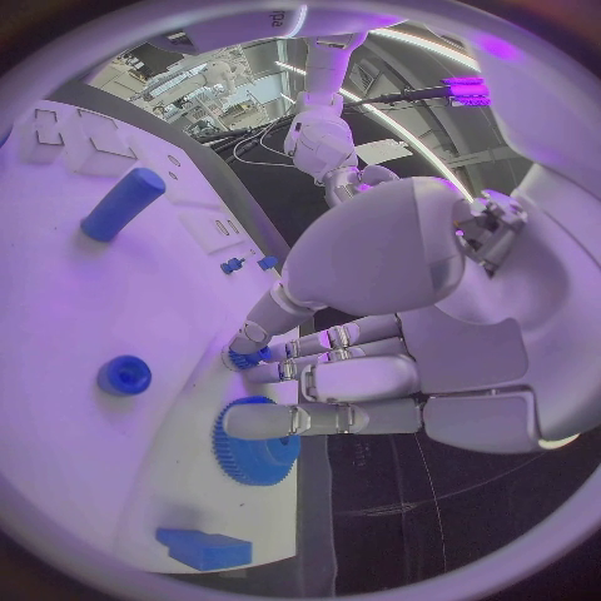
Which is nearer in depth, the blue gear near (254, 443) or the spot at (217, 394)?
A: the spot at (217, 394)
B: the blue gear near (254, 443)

B

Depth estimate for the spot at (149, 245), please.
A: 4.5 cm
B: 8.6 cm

B

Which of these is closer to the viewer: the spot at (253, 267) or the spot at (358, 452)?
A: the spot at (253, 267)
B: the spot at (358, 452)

A

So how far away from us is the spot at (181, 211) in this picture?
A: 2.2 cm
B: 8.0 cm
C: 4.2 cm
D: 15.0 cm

D

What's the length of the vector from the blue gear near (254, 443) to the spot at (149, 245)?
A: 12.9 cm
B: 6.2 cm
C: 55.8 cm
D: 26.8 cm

A

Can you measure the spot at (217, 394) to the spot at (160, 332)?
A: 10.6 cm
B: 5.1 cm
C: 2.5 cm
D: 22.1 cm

B

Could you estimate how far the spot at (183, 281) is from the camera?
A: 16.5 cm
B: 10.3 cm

B

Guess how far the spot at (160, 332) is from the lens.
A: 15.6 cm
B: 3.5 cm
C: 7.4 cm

C

